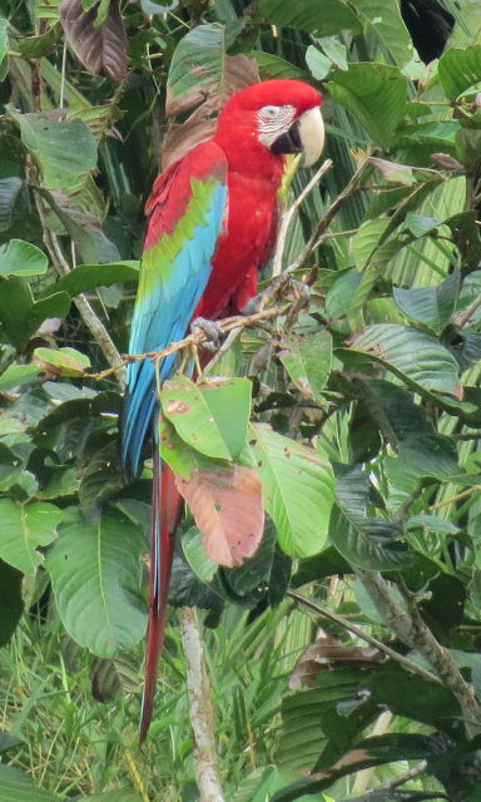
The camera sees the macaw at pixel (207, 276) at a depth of 233.4 cm.
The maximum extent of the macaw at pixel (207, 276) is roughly 83.0 cm.
